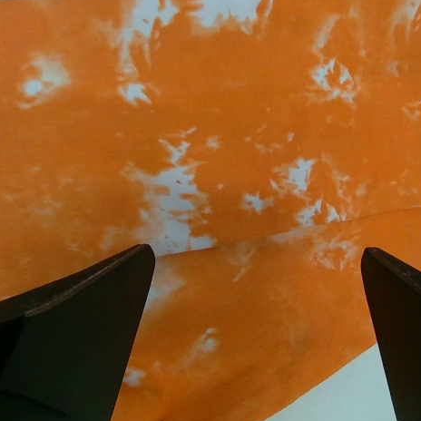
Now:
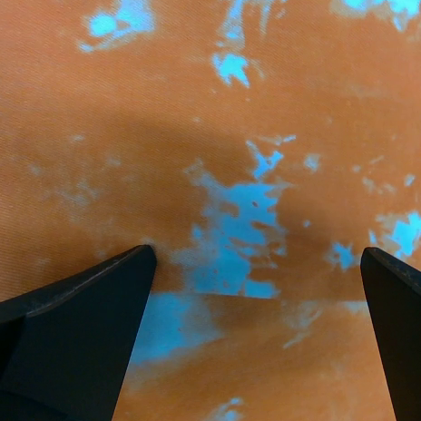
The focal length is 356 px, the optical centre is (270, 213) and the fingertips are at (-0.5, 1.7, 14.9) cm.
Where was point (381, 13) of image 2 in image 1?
[230, 25]
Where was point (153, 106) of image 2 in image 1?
[85, 133]
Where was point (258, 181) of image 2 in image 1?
[175, 165]
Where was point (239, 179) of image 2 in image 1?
[162, 167]
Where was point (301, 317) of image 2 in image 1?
[240, 255]
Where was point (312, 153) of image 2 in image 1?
[211, 136]
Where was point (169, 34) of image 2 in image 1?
[82, 81]
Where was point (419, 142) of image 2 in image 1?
[290, 108]
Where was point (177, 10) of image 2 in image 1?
[83, 63]
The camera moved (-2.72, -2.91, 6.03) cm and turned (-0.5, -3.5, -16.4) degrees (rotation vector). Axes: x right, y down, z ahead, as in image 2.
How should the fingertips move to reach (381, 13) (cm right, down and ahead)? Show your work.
In image 1: (230, 25)
Lens distortion: small
With the camera's turn undone = (230, 25) rotated by (0.5, 3.5, 16.4) degrees = (307, 21)
Disparity in x = 307 − 381 = -74 px
Pixels from centre = 307 − 270 = 37 px
Depth = (focal length × move right − pixels from centre × move ahead) / disparity = (356 × (-2.72) − 37 × 6.03) / (-74) = (-968.32 − 223.11) / (-74) = -1191.43 / (-74) = 16.1 cm
Right of the camera ≈ 5.1 cm
Down from the camera ≈ -9.2 cm
From the fingertips = (right, down, depth) − fingertips = (5.1, -9.2, 16.1) − (-0.5, 1.7, 14.9) = (5.6, -10.9, 1.2) cm
Between the fingers? no
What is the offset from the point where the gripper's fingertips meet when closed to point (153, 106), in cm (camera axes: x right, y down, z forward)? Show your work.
In image 1: (85, 133)
Lens distortion: small
With the camera's turn undone = (85, 133) rotated by (0.5, 3.5, 16.4) degrees = (141, 87)
Disparity in y = 87 − 106 = -19 px
Pixels from centre = 87 − 213 = -126 px
Depth = (focal length × move down − pixels from centre × move ahead) / disparity = (356 × (-2.91) − (-126) × 6.03) / (-19) = (-1035.96 − (-759.78)) / (-19) = -276.18 / (-19) = 14.5 cm
Right of the camera = (x − centre x) × depth / focal length = (153 − 270) × 14.5 / 356 = -4.8 cm
Down from the camera = (y − centre y) × depth / focal length = (106 − 213) × 14.5 / 356 = -4.4 cm
From the fingertips = (right, down, depth) − fingertips = (-4.8, -4.4, 14.5) − (-0.5, 1.7, 14.9) = (-4.3, -6.1, -0.4) cm
Between the fingers? no
